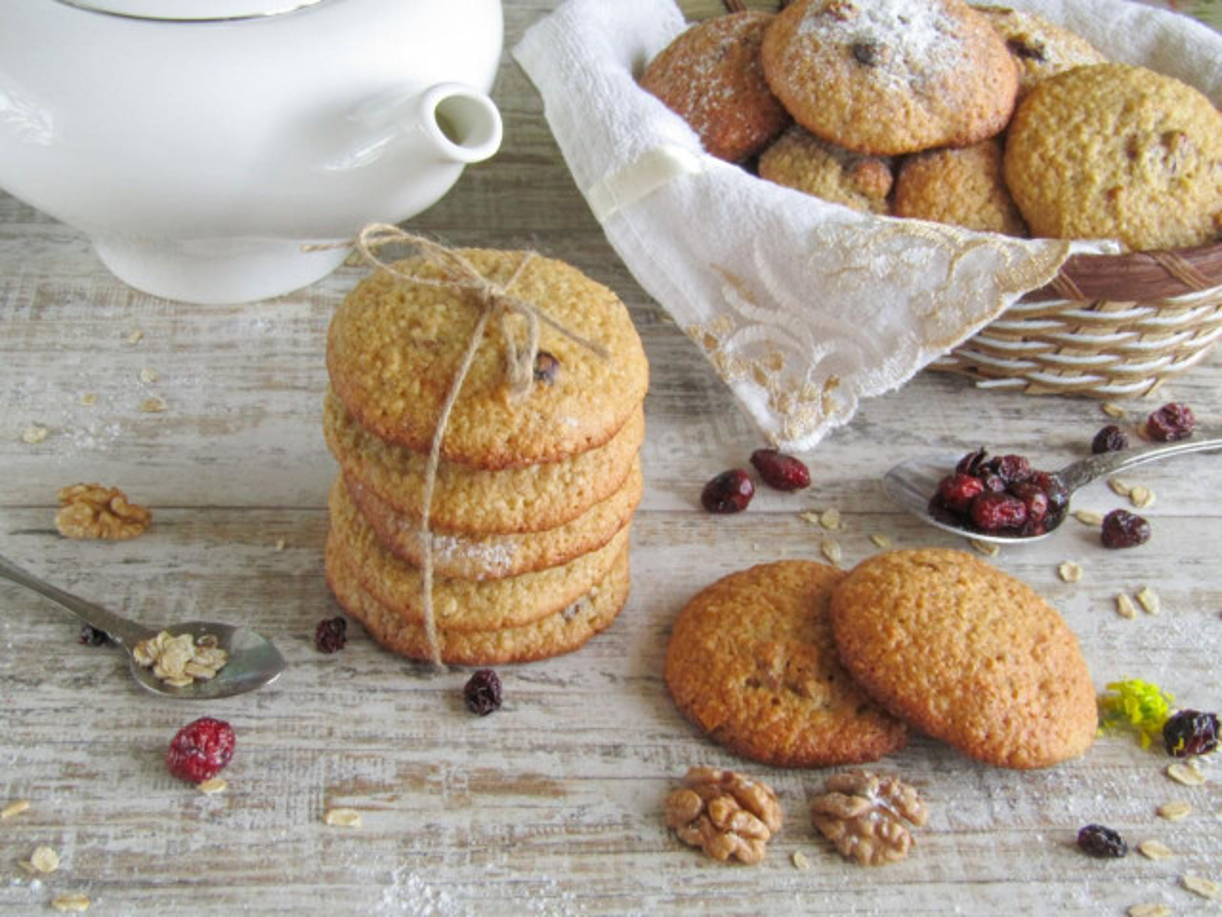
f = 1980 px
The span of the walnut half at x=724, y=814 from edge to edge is 2.6 cm.
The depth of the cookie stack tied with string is 43.7 cm.
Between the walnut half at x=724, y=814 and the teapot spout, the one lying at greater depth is the teapot spout.
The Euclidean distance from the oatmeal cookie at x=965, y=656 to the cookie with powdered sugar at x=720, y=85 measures 19.3 cm.
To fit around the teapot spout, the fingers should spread 2.4 cm.
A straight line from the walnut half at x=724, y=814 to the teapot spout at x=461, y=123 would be 19.1 cm long.
